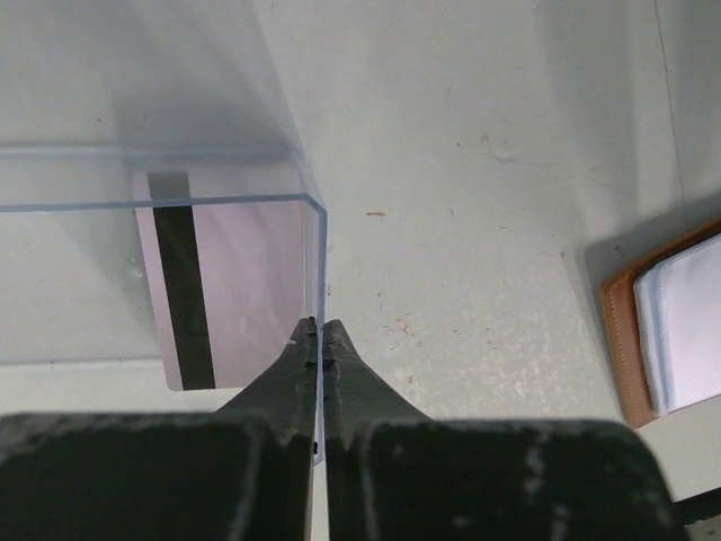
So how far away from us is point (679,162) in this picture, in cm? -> 20.3 centimetres
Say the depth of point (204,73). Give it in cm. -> 16.1 centimetres
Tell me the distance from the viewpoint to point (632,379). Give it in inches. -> 9.6 inches
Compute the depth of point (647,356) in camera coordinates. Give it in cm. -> 23.2 centimetres
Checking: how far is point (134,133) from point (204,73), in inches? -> 1.3 inches
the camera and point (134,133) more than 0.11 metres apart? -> yes
